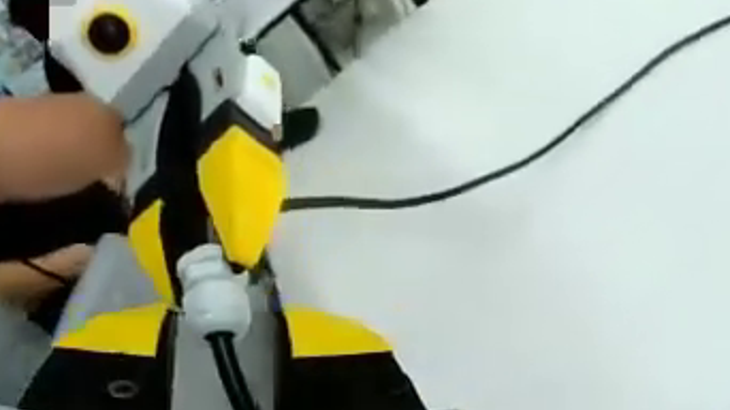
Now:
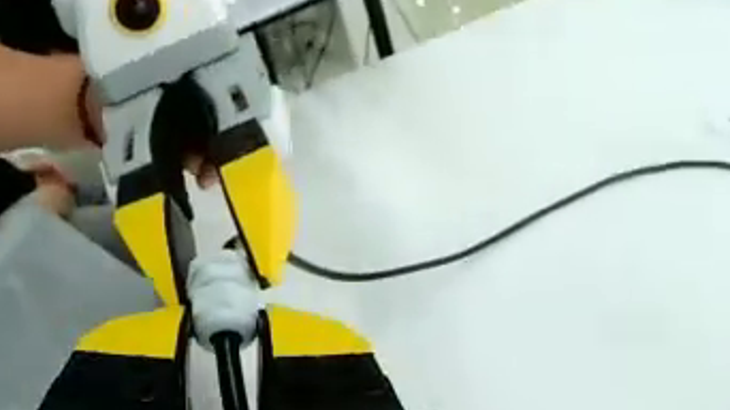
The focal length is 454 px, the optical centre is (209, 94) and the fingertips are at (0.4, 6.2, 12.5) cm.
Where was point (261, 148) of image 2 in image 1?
[228, 130]
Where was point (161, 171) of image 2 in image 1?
[162, 177]
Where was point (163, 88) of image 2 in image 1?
[168, 91]
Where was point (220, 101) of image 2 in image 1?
[205, 90]
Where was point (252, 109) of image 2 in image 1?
[226, 90]
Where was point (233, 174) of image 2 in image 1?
[206, 164]
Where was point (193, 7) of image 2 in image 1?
[157, 14]
